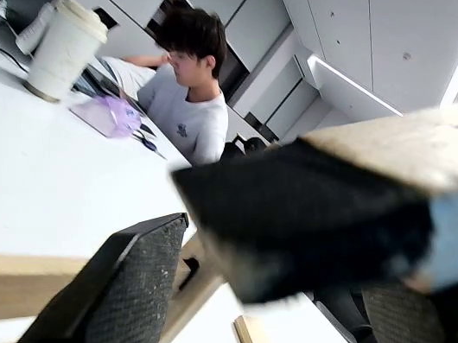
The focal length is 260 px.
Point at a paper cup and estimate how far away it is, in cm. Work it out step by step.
Location: (61, 47)
Edge pixels: (50, 101), (85, 7)
Size in pixels = sqrt((85 - 50)^2 + (101 - 7)^2) = 100 px
True size: about 18.5 cm
Depth = focal length * true size / size in pixels = 260 * 18.5 / 100 = 48.1 cm
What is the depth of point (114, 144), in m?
0.581
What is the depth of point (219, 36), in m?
0.913
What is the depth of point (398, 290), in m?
0.065
